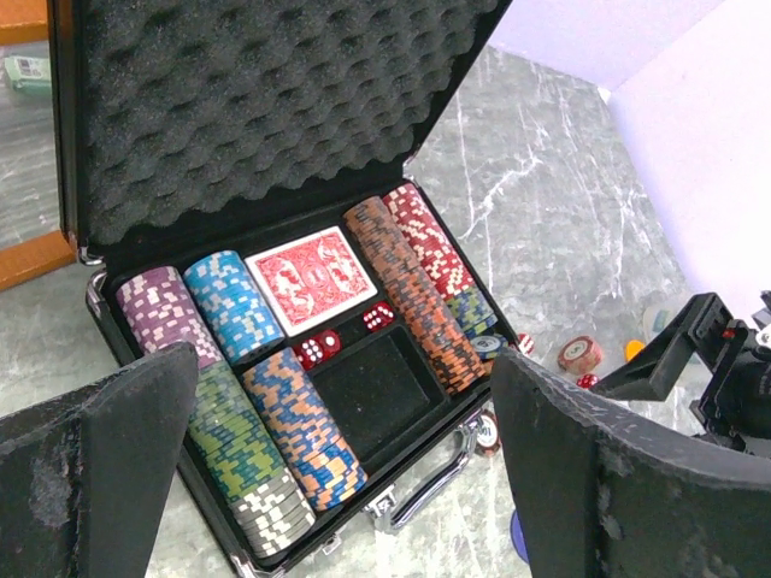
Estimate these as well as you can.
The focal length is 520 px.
(1) How far sideways must you move the gripper to be aligned with the red die located at (380,316)? No need to be exact.
Solution: 2 cm right
(2) What is the forward (approach-axis) distance from the jaw tips to the red die located at (380,316)? No need to be exact.
Solution: 16 cm
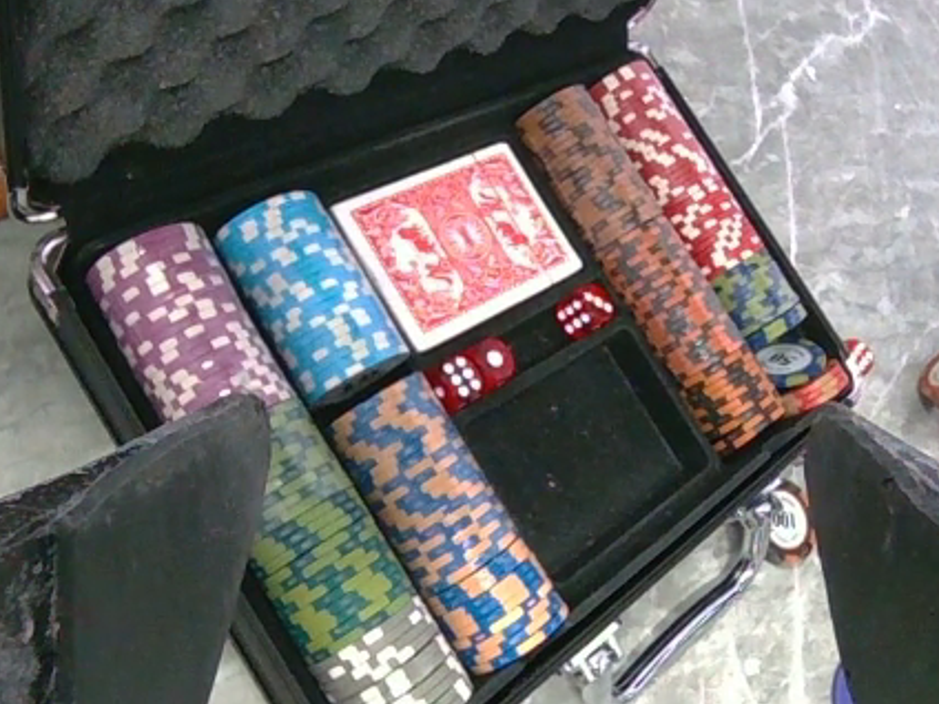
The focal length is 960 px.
(3) How far sideways must you move the gripper to be aligned with the red die located at (583,313)? No need to be exact.
Solution: 1 cm right
(4) What is the forward (approach-axis) distance from the jaw tips to the red die located at (583,313)? No need to be exact.
Solution: 17 cm
